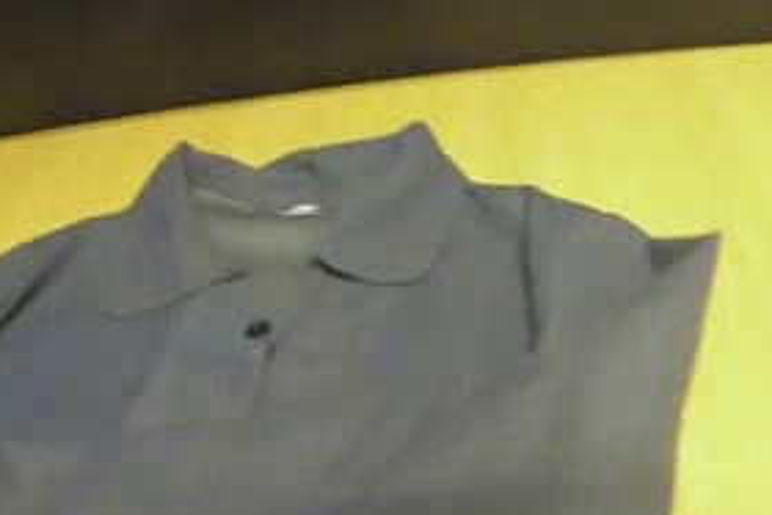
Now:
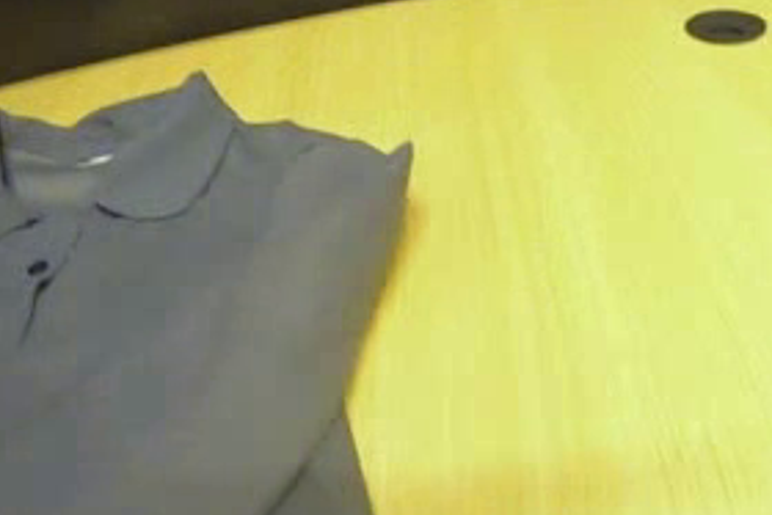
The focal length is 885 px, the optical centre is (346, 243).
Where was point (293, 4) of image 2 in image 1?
[495, 52]
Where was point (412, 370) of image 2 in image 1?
[719, 478]
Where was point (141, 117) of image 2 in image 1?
[352, 165]
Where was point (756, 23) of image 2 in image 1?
out of view
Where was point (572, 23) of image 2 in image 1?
out of view
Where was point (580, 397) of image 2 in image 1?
out of view
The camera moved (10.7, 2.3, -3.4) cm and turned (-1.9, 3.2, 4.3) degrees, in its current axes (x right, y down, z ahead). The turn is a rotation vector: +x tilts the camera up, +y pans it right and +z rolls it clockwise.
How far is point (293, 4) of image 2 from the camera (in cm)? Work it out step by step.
In image 1: (495, 52)
Lens distortion: too large to triangulate
Depth by eye ~ 66.5 cm
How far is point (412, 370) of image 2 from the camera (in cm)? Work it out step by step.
In image 1: (719, 478)
Lens distortion: too large to triangulate
Depth by eye ~ 35.5 cm
